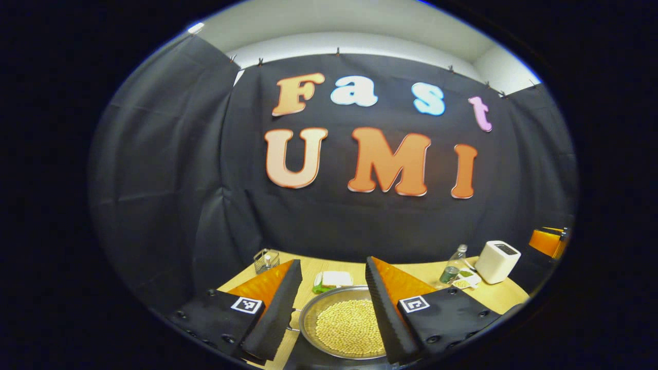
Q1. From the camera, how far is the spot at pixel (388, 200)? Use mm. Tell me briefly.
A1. Looks like 681 mm.

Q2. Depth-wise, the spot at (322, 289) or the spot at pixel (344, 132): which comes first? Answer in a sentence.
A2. The nearer one is the spot at (322, 289).

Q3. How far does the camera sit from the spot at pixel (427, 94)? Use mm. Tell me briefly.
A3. Roughly 620 mm.

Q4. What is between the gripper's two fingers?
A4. A round metal pan filled with small yellowish beans or grains is between the fingers.

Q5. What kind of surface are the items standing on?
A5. They are standing on a light wood-coloured tabletop.

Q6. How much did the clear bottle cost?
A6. The photo can't show what the bottle cost.

